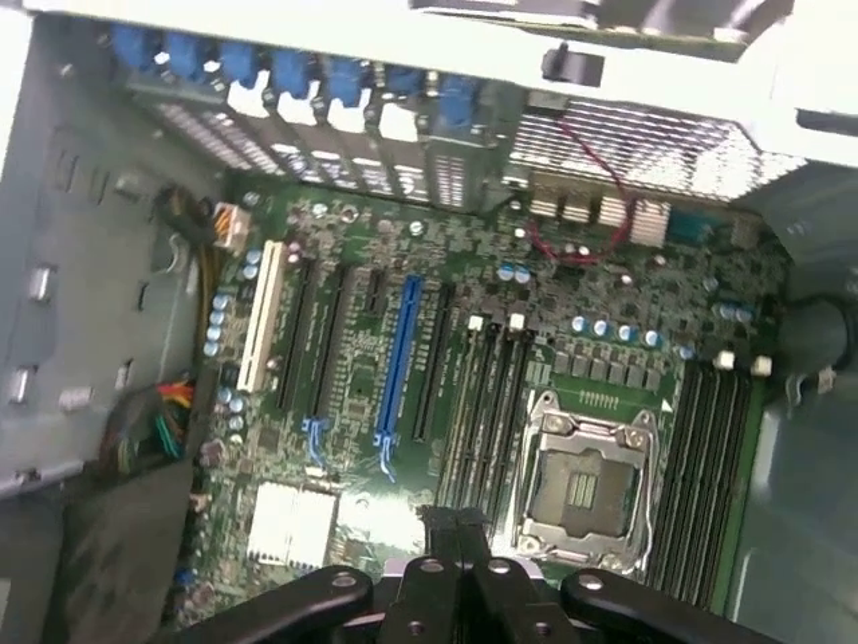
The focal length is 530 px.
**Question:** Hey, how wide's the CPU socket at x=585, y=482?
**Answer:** 75 millimetres

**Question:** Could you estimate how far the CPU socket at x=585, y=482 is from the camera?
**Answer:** 297 millimetres

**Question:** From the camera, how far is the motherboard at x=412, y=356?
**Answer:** 306 millimetres

